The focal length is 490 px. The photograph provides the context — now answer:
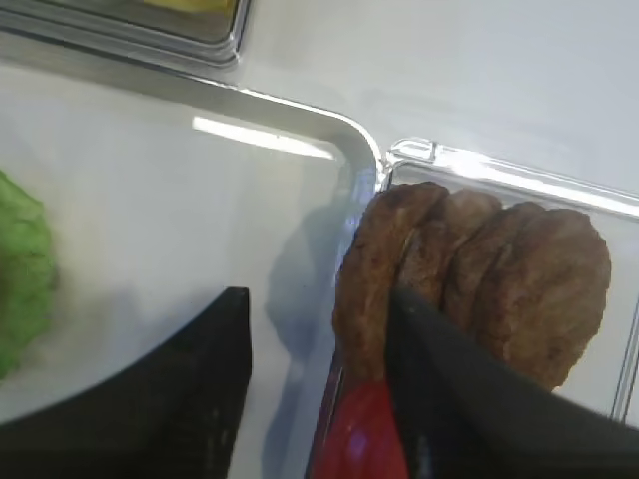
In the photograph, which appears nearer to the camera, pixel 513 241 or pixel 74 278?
pixel 513 241

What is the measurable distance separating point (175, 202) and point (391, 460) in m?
0.162

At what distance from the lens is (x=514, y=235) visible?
0.209 metres

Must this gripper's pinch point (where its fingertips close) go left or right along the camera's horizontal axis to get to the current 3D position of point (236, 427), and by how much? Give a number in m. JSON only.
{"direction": "left", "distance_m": 0.019}

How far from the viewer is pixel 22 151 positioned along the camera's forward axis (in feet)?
0.829

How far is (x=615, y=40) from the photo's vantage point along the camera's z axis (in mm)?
282

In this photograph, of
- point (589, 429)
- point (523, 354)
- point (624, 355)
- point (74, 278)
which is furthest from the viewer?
point (624, 355)

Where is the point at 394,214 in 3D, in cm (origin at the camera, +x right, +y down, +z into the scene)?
(3.0, -0.4, 20.2)

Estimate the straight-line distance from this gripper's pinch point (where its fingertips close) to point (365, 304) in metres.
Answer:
0.076

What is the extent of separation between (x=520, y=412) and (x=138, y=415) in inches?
1.96

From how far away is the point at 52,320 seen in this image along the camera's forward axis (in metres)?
0.251

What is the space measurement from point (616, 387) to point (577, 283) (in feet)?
0.305

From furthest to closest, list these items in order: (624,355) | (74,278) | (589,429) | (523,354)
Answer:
(624,355) > (74,278) > (523,354) > (589,429)

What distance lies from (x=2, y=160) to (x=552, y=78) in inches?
11.79

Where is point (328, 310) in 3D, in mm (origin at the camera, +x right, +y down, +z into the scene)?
(3, 45, 255)

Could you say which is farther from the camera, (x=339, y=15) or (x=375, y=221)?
(x=339, y=15)

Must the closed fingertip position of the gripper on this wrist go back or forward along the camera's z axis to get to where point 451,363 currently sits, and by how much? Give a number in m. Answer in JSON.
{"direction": "back", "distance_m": 0.040}

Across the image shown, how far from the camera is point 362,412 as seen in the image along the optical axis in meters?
0.209

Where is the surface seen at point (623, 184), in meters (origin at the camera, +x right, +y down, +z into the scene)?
(0.171, -0.023, 0.280)

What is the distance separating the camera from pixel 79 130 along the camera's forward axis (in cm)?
25.5

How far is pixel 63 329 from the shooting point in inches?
9.89

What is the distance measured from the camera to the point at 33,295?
0.744 feet

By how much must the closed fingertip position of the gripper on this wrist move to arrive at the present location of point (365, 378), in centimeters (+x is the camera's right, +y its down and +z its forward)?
(2.0, 4.3, 9.3)

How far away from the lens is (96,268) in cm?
25.3

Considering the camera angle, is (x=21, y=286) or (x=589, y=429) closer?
(x=589, y=429)

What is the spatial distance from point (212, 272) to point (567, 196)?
0.659ft
